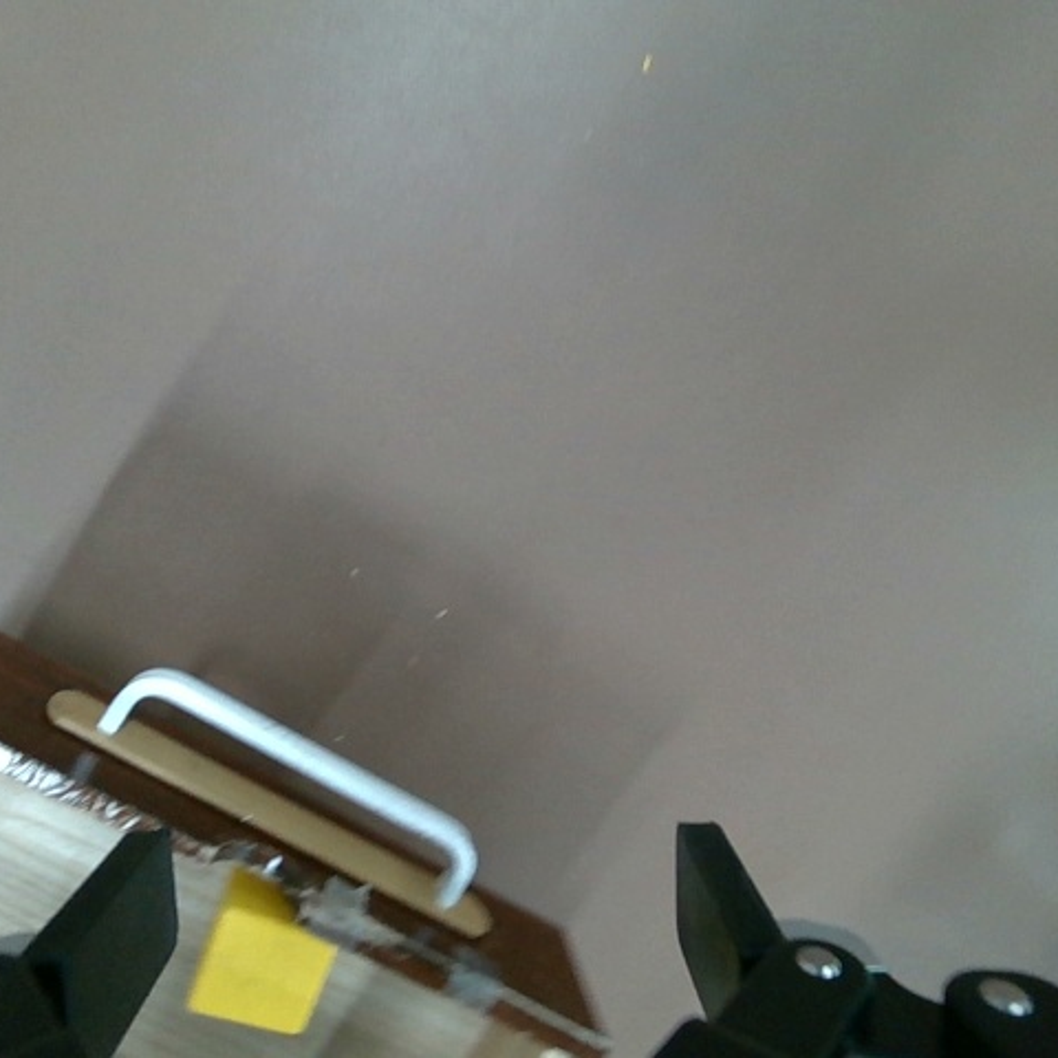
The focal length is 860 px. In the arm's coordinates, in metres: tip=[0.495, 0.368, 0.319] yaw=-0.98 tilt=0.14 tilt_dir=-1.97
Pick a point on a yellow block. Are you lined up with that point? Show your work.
Yellow block: pixel (265, 968)
Where the gripper would land: (415, 509)
Error right in the image ~ -0.065 m
Error up in the image ~ -0.151 m
Image right, in the arm's axes = (cos(yaw), sin(yaw)) = (cos(-0.98), sin(-0.98)) = (0.557, -0.830)
Image up, in the arm's axes = (-sin(yaw), cos(yaw)) = (0.830, 0.557)
Move = error right * image right + error up * image up = -0.065 * (0.557, -0.830) + (-0.151) * (0.830, 0.557) = (-0.162, -0.030) m
New position = tip + move = (0.495, 0.368) + (-0.162, -0.030) = (0.333, 0.338) m
Length of the move = sqrt((-0.162)**2 + (-0.030)**2) = 0.165 m
Lined up (within 0.02 m)? 0.165 >= 0.02, so no
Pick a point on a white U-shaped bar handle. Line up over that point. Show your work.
White U-shaped bar handle: pixel (166, 684)
Where the gripper would land: (415, 509)
Error right in the image ~ -0.099 m
Error up in the image ~ -0.037 m
Image right, in the arm's axes = (cos(yaw), sin(yaw)) = (cos(-0.98), sin(-0.98)) = (0.557, -0.830)
Image up, in the arm's axes = (-sin(yaw), cos(yaw)) = (0.830, 0.557)
Move = error right * image right + error up * image up = -0.099 * (0.557, -0.830) + (-0.037) * (0.830, 0.557) = (-0.086, 0.062) m
New position = tip + move = (0.495, 0.368) + (-0.086, 0.062) = (0.409, 0.430) m
Length of the move = sqrt((-0.086)**2 + 0.062**2) = 0.106 m
Lined up before the move (within 0.02 m)? 0.106 >= 0.02, so no
